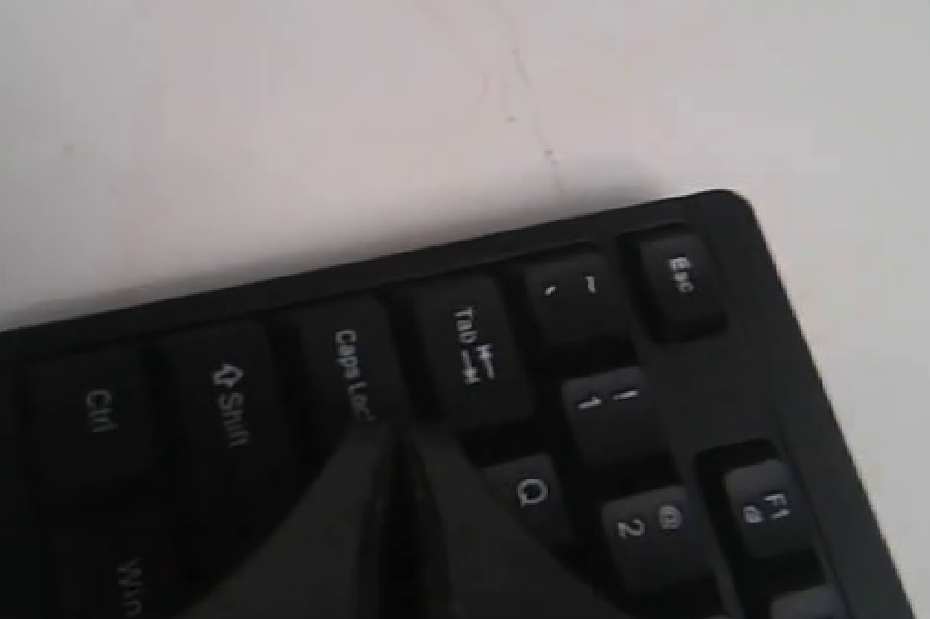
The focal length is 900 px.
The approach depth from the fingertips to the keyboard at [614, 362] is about 28 mm.
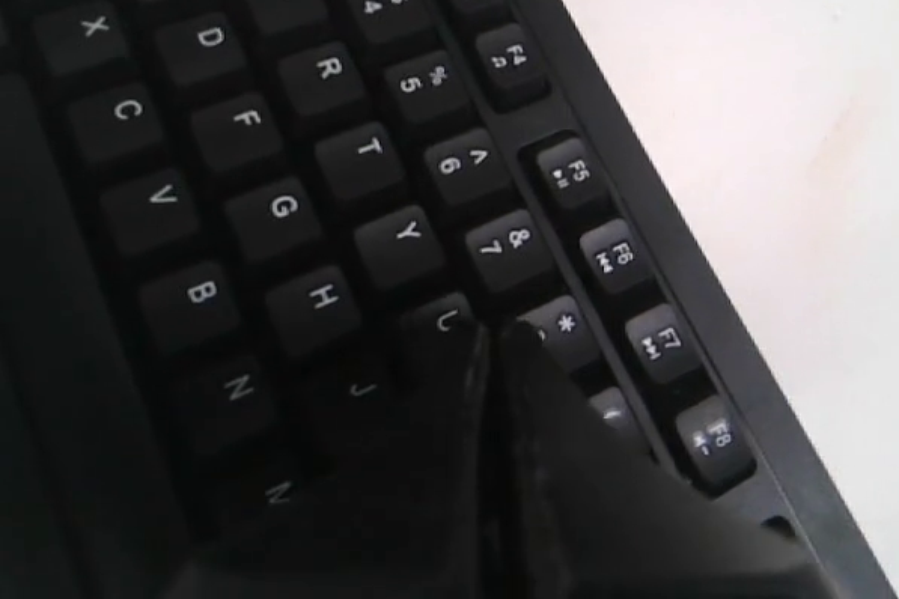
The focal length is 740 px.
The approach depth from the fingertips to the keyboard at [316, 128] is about 39 mm.
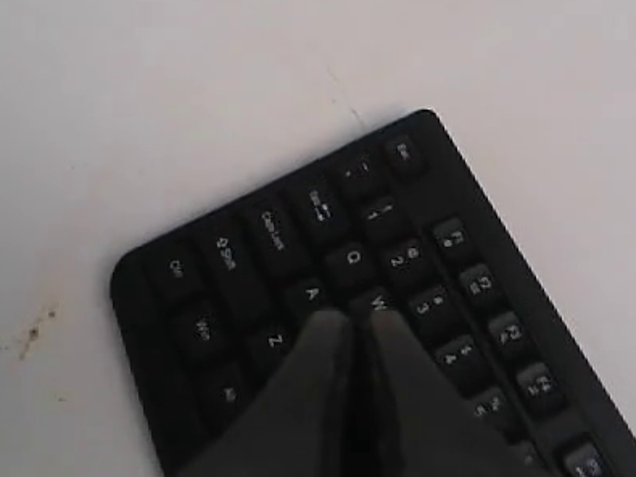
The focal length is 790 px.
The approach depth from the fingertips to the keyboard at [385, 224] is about 161 mm.
